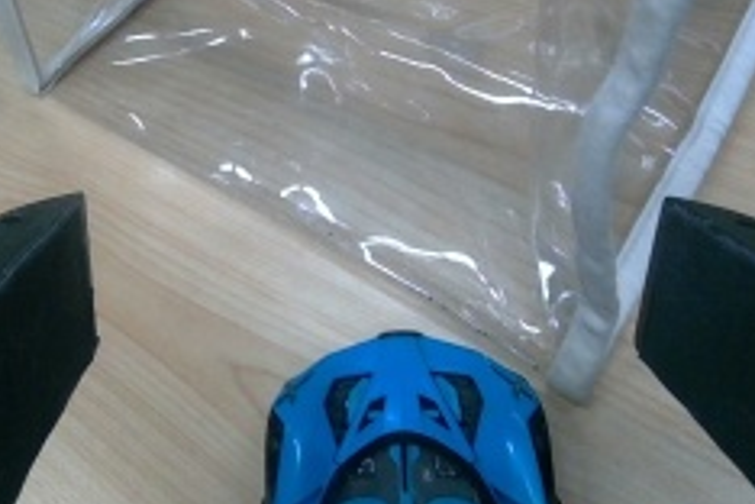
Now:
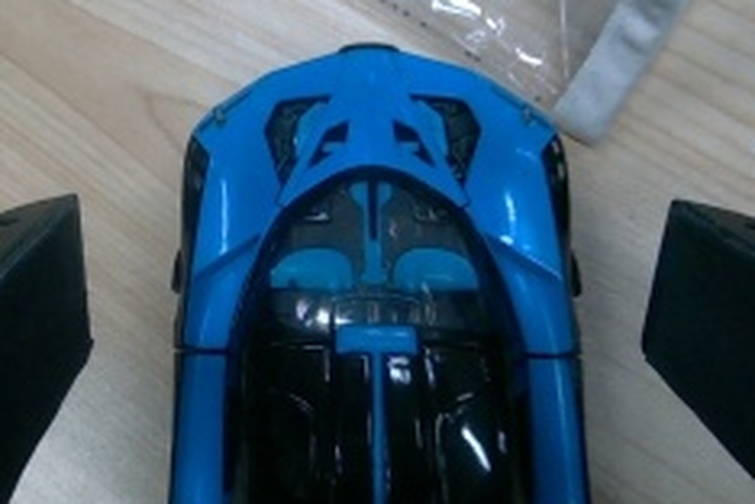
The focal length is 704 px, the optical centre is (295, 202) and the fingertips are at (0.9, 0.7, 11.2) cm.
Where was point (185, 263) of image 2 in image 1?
out of view
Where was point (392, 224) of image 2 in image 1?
[419, 478]
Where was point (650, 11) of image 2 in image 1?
[600, 311]
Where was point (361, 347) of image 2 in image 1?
out of view
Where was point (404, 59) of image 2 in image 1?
[426, 343]
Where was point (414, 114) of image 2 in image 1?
[434, 388]
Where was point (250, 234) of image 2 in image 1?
[315, 486]
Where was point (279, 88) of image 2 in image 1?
[334, 368]
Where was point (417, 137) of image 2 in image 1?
[437, 407]
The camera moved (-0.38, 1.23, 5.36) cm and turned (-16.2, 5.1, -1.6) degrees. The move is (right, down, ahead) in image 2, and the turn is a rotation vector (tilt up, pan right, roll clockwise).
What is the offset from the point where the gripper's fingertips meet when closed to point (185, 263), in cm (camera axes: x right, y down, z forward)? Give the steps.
Match in image 1: out of view, so can't triangulate
Depth by eye ~ 11.8 cm
Right of the camera = (x - centre x) * depth / focal length = (185 - 295) * 11.8 / 704 = -1.8 cm
Down from the camera = (y - centre y) * depth / focal length = (263 - 202) * 11.8 / 704 = 1.0 cm
Offset = (right, down, depth) - fingertips = (-1.8, 1.0, 11.8) - (0.9, 0.7, 11.2) = (-2.7, 0.3, 0.6) cm
Would the fingertips close on that exact spot? maybe
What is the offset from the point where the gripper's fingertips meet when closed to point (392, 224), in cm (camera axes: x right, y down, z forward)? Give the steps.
Match in image 1: (419, 478)
Lens distortion: small
With the camera's turn undone = (419, 478) rotated by (16.2, -5.1, 1.6) degrees = (344, 267)
Shift in x = 344 - 392 = -48 px
Pixels from centre = 344 - 295 = 49 px
Depth = (focal length * move right - pixels from centre * move ahead) / shift = (704 * (-0.38) - 49 * 5.36) / (-48) = (-267.52 - 262.64) / (-48) = -530.16 / (-48) = 11.0 cm
Right of the camera = (x - centre x) * depth / focal length = (392 - 295) * 11.0 / 704 = 1.5 cm
Down from the camera = (y - centre y) * depth / focal length = (224 - 202) * 11.0 / 704 = 0.3 cm
Offset = (right, down, depth) - fingertips = (1.5, 0.3, 11.0) - (0.9, 0.7, 11.2) = (0.6, -0.4, -0.2) cm
Would the fingertips close on that exact spot? yes
